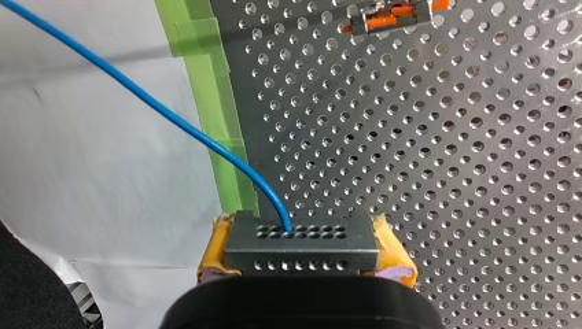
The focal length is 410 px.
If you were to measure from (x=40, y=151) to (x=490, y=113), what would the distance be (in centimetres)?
47.5

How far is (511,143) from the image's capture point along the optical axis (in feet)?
1.07

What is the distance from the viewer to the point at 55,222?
0.54m

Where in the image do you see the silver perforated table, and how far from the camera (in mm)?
[446,172], 348 mm

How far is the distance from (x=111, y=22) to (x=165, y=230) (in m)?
0.23

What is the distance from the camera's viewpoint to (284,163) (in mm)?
387

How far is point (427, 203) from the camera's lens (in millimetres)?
364

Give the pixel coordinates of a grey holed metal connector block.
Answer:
[302, 243]

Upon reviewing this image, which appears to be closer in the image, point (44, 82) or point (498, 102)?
point (498, 102)

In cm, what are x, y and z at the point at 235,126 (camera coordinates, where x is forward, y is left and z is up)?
(38.5, 5.4, 4.6)

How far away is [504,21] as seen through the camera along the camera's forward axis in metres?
0.29

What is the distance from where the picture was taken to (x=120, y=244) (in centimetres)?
52.7

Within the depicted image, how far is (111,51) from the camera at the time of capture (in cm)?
39.0

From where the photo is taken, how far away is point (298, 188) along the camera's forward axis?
0.40 m

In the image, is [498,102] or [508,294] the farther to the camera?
[508,294]

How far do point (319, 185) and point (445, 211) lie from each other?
114 millimetres

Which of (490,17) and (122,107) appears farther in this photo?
(122,107)

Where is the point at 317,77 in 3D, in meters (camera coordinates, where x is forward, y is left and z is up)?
(0.344, -0.021, 0.082)

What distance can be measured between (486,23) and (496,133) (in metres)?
0.08
